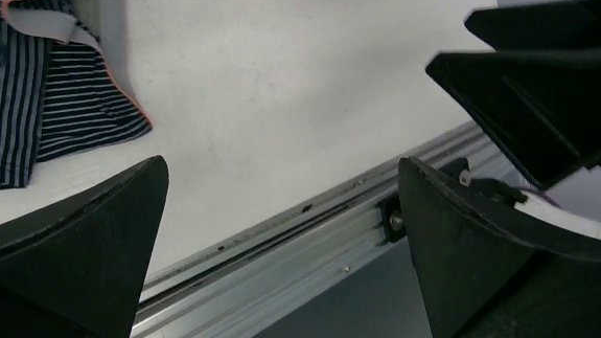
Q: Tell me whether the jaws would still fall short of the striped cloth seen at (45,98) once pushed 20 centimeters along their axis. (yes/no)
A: no
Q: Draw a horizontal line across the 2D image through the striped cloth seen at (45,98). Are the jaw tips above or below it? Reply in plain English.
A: In the 2D image, the jaw tips are below the striped cloth seen at (45,98).
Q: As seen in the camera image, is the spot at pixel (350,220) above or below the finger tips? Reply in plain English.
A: The spot at pixel (350,220) appears below the finger tips in the camera image.
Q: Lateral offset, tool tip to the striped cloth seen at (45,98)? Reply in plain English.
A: Measured sideways from the fingers, the position of the striped cloth seen at (45,98) is 0.213 meters to the left.
